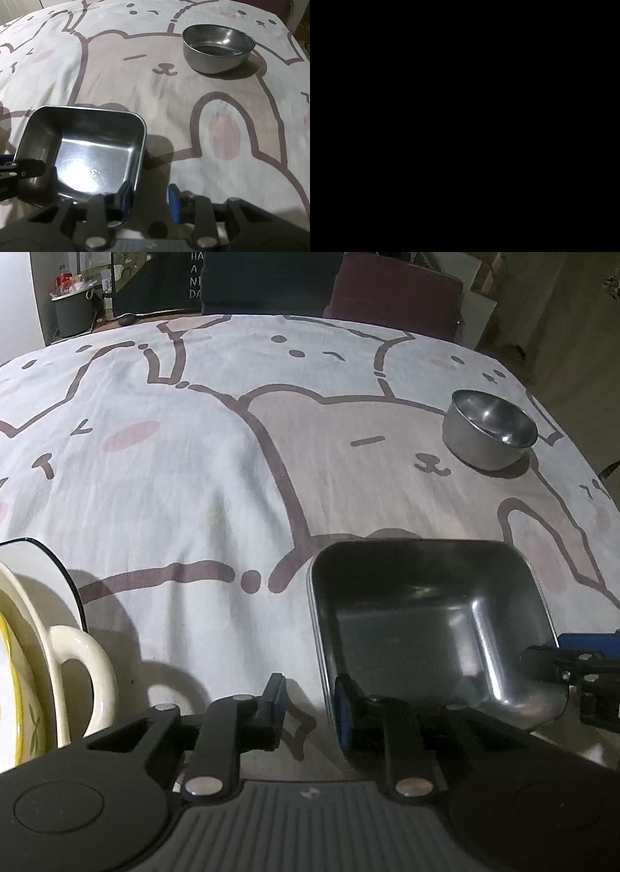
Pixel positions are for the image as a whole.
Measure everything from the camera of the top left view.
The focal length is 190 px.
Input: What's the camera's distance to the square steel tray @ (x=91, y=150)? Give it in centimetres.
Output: 19.6
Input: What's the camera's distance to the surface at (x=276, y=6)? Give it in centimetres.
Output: 129.0
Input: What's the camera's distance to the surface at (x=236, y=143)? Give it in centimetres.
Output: 21.1
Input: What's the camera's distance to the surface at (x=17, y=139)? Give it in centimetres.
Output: 22.3
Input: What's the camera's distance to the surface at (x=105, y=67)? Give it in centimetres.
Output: 28.1
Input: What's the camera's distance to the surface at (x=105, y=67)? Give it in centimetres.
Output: 28.0
